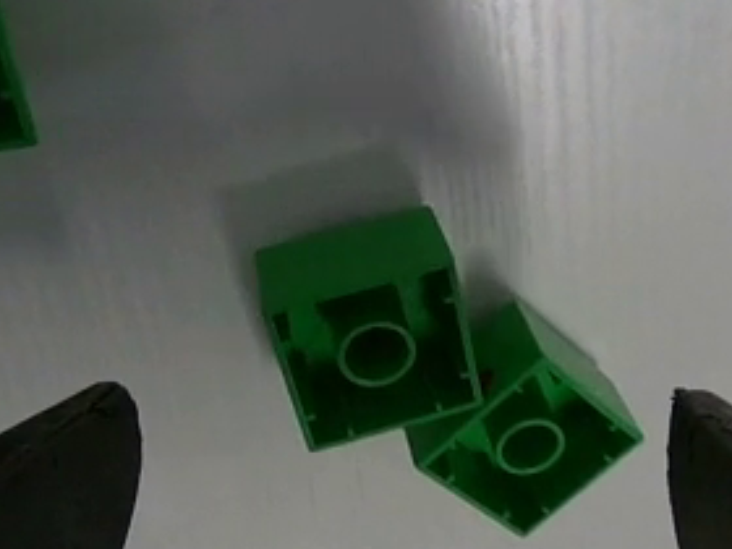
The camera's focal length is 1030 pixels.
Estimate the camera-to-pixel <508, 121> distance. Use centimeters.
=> 17.7 centimeters.
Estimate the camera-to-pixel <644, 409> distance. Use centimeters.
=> 21.7 centimeters.
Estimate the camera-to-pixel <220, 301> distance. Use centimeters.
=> 18.8 centimeters.
